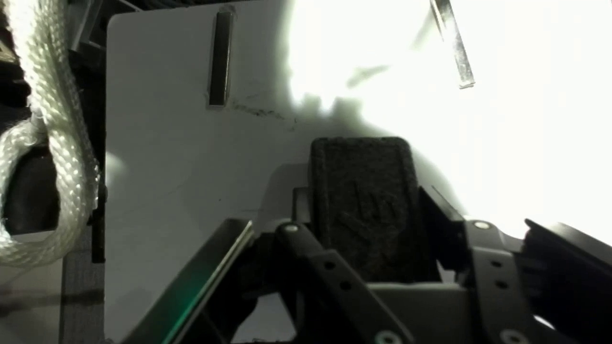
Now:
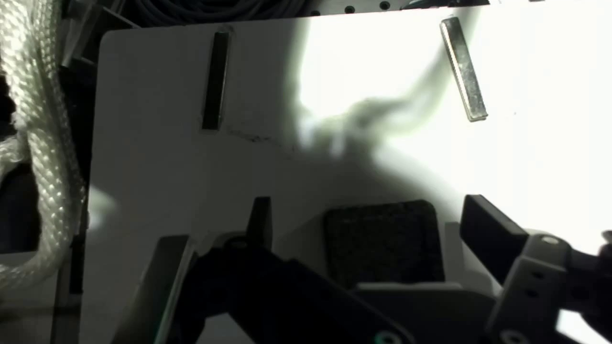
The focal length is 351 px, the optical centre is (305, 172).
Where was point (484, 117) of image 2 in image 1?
[471, 85]
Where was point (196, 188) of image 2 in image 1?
[206, 159]
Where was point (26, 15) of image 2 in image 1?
[34, 1]
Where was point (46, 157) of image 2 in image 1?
[62, 137]
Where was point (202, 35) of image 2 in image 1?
[204, 16]
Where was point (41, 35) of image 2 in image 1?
[50, 20]
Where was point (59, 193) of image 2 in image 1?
[76, 171]
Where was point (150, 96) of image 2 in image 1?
[158, 76]
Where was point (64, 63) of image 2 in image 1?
[73, 47]
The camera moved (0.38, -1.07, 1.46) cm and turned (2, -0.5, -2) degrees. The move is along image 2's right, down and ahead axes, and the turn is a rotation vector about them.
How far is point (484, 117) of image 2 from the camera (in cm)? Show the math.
Match in image 1: (471, 85)
Lens distortion: small
Without the rotation = (471, 85) rotated by (-2, 0.5, 2) degrees = (476, 103)
Parallax in y = 103 - 117 = -14 px
Pixels from centre = 103 - 172 = -69 px
Depth = (focal length * move down - pixels from centre * move ahead) / parallax = (351 * (-1.07) - (-69) * 1.46) / (-14) = (-375.57 - (-100.74)) / (-14) = -274.83 / (-14) = 19.6 cm
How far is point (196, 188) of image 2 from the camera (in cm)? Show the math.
Match in image 1: (206, 159)
Lens distortion: small
Without the rotation = (206, 159) rotated by (-2, 0.5, 2) degrees = (210, 168)
Parallax in y = 168 - 188 = -20 px
Pixels from centre = 168 - 172 = -4 px
Depth = (focal length * move down - pixels from centre * move ahead) / parallax = (351 * (-1.07) - (-4) * 1.46) / (-20) = (-375.57 - (-5.84)) / (-20) = -369.73 / (-20) = 18.5 cm
